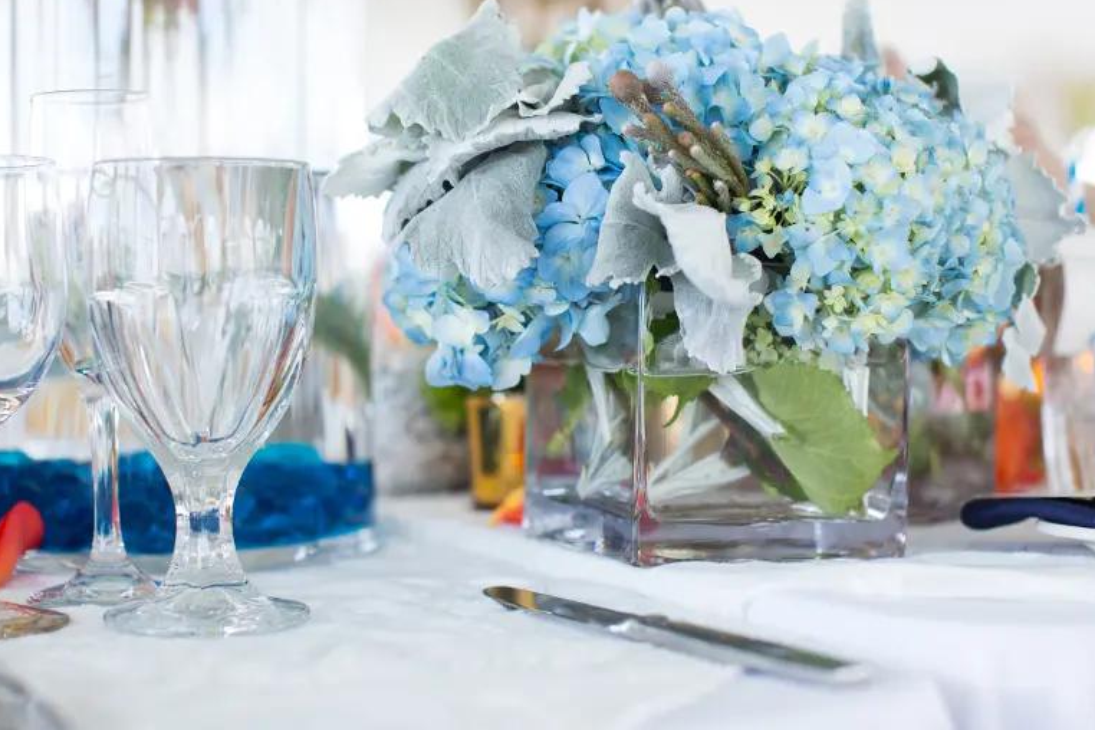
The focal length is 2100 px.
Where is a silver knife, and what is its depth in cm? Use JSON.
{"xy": [690, 638], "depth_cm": 72.3}
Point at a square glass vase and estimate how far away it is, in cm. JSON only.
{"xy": [717, 450], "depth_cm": 87.3}
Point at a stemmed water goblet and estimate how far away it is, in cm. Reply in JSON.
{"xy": [76, 150], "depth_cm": 87.0}
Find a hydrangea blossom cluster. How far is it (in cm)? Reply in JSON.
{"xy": [690, 199], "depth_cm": 83.9}
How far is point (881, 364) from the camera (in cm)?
89.3
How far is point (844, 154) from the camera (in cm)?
81.9
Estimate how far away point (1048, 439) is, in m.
1.040
